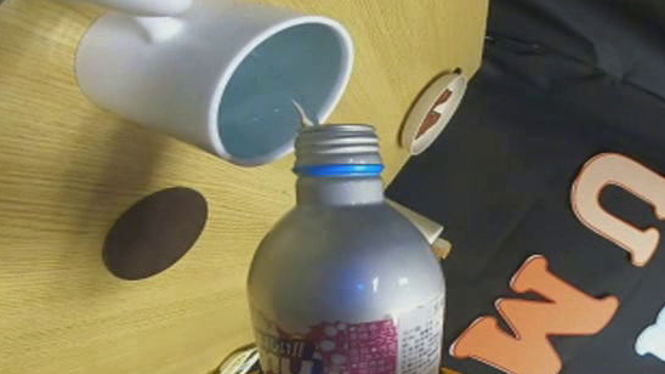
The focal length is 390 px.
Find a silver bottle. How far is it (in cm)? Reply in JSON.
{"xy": [346, 318], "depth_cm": 10.7}
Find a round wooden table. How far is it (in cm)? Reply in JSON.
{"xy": [28, 318], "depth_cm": 18.7}
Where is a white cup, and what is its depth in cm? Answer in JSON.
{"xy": [216, 71], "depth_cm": 12.3}
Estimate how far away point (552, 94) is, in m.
0.78
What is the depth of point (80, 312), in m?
0.23
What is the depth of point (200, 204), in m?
0.30
